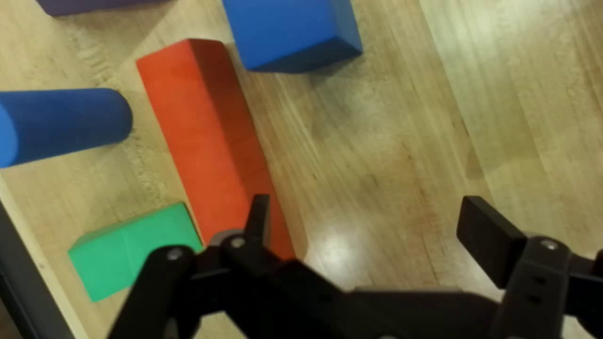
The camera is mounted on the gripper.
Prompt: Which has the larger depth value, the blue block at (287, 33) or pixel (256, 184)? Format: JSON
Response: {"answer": "pixel (256, 184)"}

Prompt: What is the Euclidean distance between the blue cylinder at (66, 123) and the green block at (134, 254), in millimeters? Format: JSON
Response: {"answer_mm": 88}

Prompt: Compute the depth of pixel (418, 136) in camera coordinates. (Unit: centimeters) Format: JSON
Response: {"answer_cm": 19.2}

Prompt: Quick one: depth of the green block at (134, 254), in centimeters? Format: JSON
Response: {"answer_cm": 22.1}

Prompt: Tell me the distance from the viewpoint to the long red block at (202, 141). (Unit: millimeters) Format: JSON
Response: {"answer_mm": 188}

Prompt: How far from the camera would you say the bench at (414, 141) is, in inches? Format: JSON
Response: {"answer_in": 7.6}

